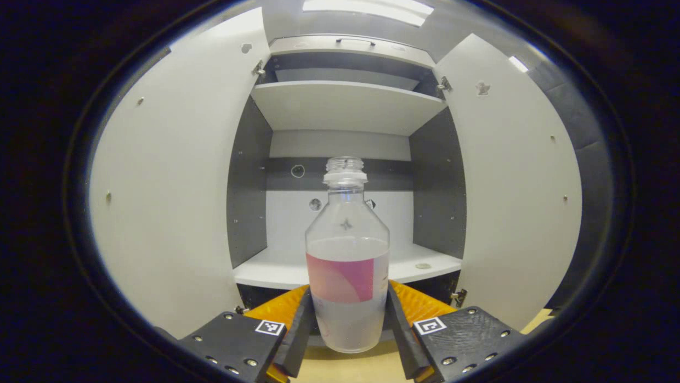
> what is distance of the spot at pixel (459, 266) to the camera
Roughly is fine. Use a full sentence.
The camera is separated from the spot at pixel (459, 266) by 278 mm.
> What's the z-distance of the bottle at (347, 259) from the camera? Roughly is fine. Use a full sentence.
The distance from the camera to the bottle at (347, 259) is 92 mm.
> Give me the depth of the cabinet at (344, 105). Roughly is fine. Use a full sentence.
Relative to the camera, the cabinet at (344, 105) sits at a depth of 402 mm.
